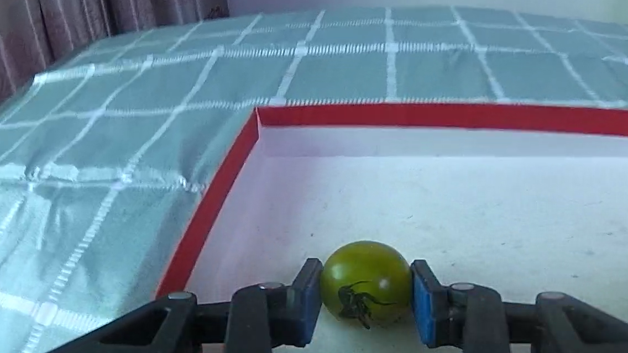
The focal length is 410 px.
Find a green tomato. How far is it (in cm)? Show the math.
Pixel: (366, 283)
Endpoints: (353, 318), (383, 243)
Size in the image = sqrt((383 - 353)**2 + (318 - 243)**2) = 81 px
True size ~ 2.8 cm
Distance = focal length * true size / size in the image = 410 * 2.8 / 81 = 14.2 cm
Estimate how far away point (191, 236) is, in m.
0.161
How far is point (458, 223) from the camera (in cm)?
20.2
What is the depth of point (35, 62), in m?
0.612
